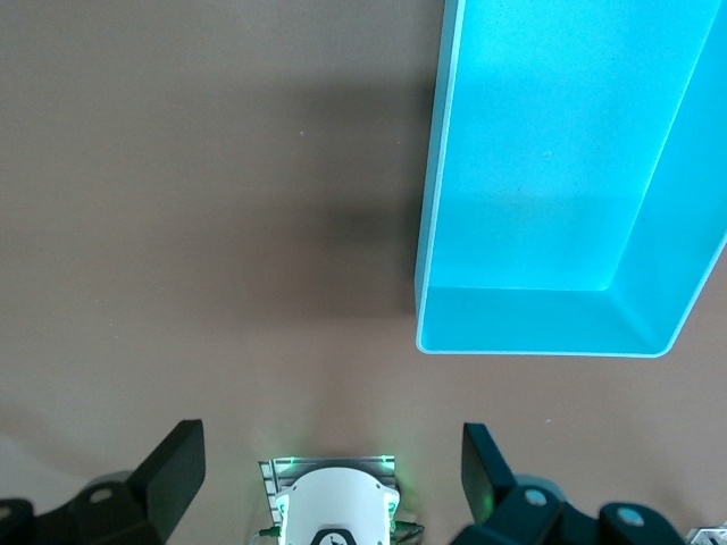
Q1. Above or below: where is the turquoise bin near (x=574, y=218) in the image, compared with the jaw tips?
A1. above

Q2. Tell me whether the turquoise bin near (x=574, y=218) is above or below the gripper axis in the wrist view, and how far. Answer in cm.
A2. 8.3 up

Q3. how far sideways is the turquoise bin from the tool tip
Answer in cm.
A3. 22.4 to the right

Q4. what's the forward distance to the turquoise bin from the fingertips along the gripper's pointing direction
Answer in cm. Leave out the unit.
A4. 28.9

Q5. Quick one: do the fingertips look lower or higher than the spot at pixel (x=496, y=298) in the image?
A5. lower

